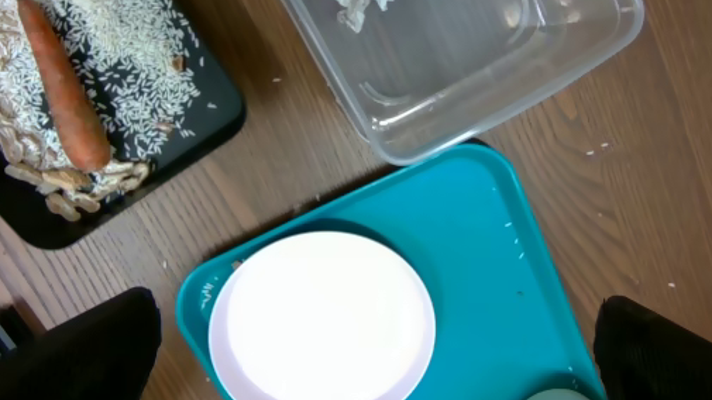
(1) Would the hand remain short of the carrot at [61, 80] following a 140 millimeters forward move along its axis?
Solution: yes
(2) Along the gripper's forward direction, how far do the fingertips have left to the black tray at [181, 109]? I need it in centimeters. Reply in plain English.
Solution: The black tray at [181, 109] lies ahead of the gripper tips, along the gripper axis, by 25.5 centimeters.
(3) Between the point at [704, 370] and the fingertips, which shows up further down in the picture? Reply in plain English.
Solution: The point at [704, 370] is further down in the picture.
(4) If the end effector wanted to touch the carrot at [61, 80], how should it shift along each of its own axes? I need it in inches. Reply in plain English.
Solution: Using the gripper's own axes, the move from the fingertips to the carrot at [61, 80] is 8.7 inches left, 0.9 inches down and 9.2 inches forward.
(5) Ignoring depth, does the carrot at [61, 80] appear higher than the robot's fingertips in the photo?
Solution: Yes.
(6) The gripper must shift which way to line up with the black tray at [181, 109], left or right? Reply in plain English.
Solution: Measured against the claw, the black tray at [181, 109] lies left.
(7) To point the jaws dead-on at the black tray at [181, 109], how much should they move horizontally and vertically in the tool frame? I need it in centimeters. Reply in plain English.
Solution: The in-plane displacement from the gripper axis to the black tray at [181, 109] amounts to 15.0 centimeters left and 5.1 centimeters down.
